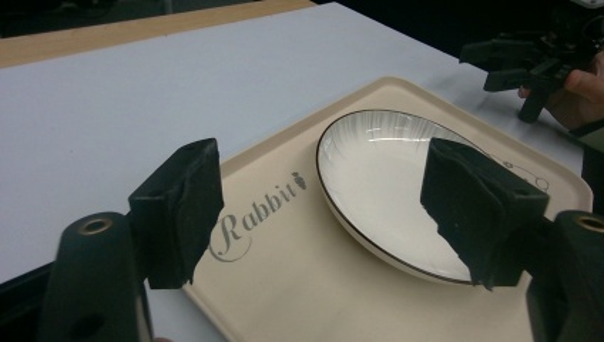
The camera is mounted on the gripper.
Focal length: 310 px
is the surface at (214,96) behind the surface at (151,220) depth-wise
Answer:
yes
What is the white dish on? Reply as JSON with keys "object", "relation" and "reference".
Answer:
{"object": "white dish", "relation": "on", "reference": "beige tray"}
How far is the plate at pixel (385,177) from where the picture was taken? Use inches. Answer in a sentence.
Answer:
I'd estimate 11.4 in.
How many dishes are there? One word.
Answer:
One
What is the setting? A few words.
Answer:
A light-coloured tabletop indoors
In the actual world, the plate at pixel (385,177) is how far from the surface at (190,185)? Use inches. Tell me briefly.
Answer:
~9.5 in
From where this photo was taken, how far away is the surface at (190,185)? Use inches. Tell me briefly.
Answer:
Looks like 3.0 in.
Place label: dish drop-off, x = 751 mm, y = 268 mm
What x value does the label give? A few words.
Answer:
751 mm
